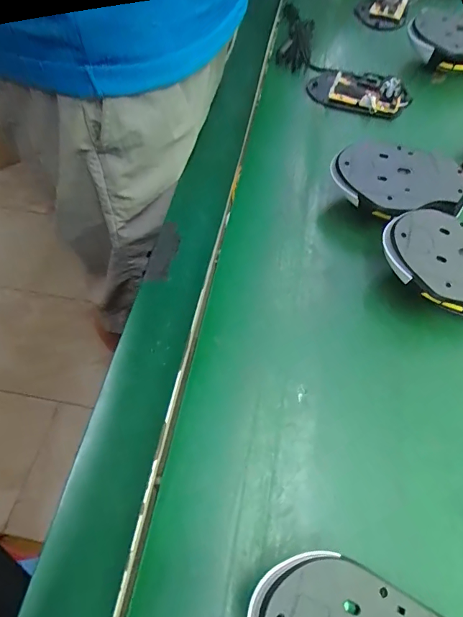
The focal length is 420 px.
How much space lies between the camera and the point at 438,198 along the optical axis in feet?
1.208

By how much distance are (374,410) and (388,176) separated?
8.32 inches

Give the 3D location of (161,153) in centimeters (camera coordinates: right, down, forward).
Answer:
(-6.9, -15.2, 40.7)

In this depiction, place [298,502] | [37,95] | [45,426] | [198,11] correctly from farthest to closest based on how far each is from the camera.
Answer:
1. [45,426]
2. [37,95]
3. [198,11]
4. [298,502]

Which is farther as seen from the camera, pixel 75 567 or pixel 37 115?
pixel 37 115

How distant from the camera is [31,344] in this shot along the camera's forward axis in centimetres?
132.1

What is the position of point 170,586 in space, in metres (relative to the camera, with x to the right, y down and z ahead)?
(-0.034, 0.156, 0.233)

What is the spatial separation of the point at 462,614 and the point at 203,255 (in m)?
0.292

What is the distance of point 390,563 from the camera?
0.809 feet

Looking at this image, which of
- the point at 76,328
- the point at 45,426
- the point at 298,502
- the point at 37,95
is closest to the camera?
the point at 298,502

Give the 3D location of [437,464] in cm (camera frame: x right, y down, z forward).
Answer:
(14.1, 10.7, 28.5)

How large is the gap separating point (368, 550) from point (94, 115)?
1.410ft

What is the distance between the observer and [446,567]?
24.7 centimetres

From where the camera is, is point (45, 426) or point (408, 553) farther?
point (45, 426)

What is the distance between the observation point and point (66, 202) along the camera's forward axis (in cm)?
49.4

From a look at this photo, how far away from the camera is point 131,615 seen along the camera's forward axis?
224 mm

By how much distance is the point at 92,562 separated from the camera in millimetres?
231

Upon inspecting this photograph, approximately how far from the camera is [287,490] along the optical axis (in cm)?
26.5

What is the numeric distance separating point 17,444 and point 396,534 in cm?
104.9

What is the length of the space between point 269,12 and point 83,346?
0.984 meters

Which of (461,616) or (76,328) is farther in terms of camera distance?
(76,328)

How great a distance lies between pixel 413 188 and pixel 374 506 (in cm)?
26.6

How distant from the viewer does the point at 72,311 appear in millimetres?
1286
